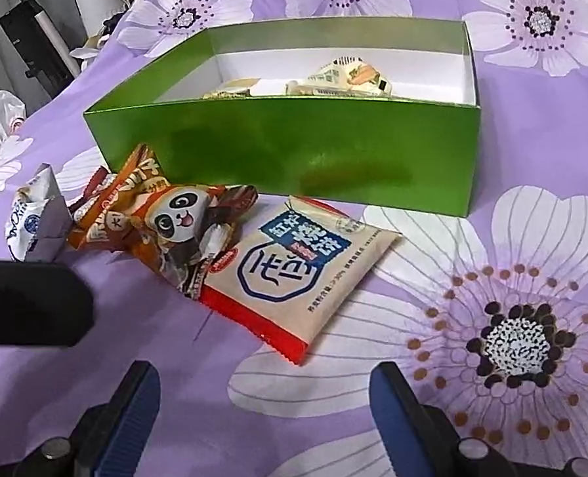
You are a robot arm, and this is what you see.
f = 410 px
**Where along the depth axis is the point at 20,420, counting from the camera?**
0.152 meters.

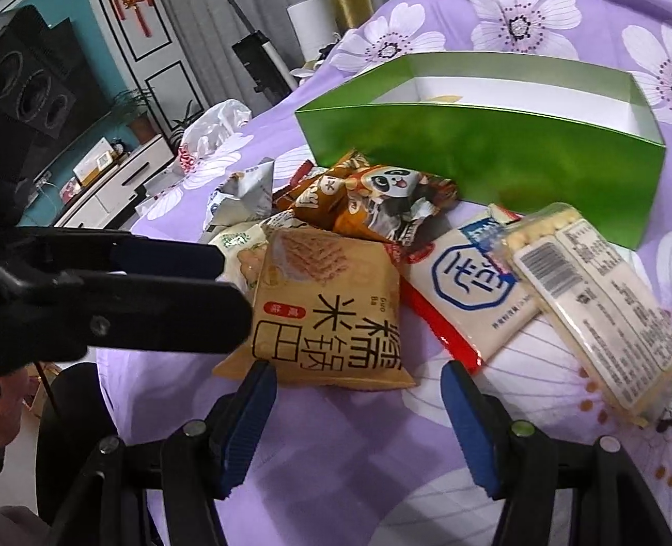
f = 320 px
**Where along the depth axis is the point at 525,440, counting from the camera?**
0.062 meters.

